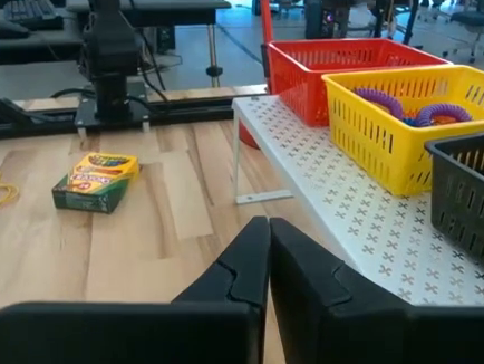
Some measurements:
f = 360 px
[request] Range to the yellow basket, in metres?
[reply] 0.241 meters
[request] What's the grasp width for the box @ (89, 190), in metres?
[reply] 0.082 meters
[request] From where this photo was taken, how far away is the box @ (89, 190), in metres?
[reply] 0.434 meters
